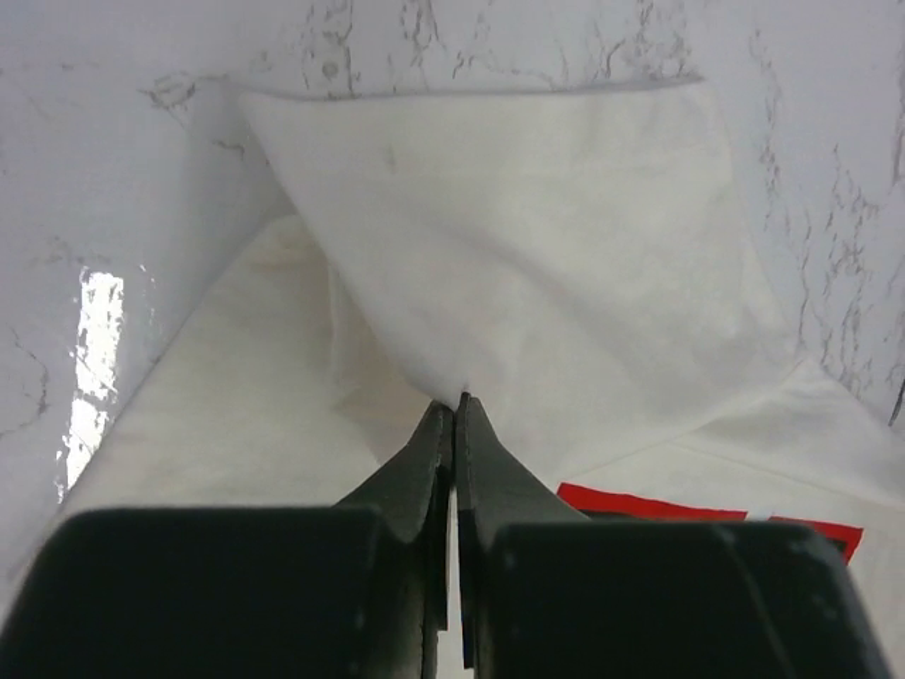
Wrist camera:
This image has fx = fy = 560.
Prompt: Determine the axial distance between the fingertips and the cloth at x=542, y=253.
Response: 2.9 inches

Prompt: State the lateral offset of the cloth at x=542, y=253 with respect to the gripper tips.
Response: right by 1.3 inches

